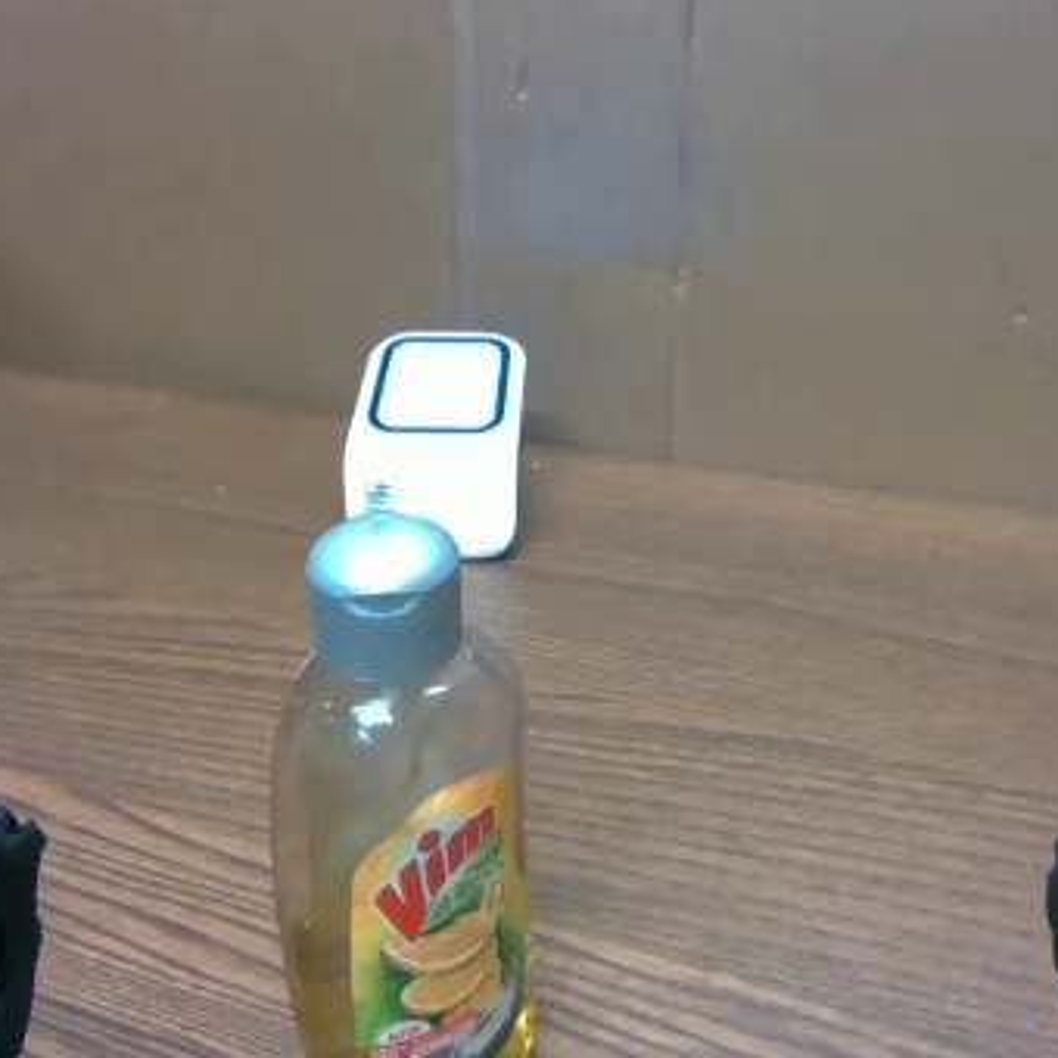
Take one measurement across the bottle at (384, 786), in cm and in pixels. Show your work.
Actual span ≈ 5.5 cm
Opposite edges: (276, 790), (522, 783)
Span in the image = √((522 − 276)² + (790 − 783)²) = 246 px
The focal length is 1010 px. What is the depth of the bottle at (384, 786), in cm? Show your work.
Distance = focal length × actual span / span in the image = 1010 × 5.5 / 246 = 22.6 cm
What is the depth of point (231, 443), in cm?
68.4
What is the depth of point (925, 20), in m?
0.51
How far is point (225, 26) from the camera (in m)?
0.65
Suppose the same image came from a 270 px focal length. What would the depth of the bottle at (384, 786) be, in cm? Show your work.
Distance = focal length × actual span / span in the image = 270 × 5.5 / 246 = 6.0 cm
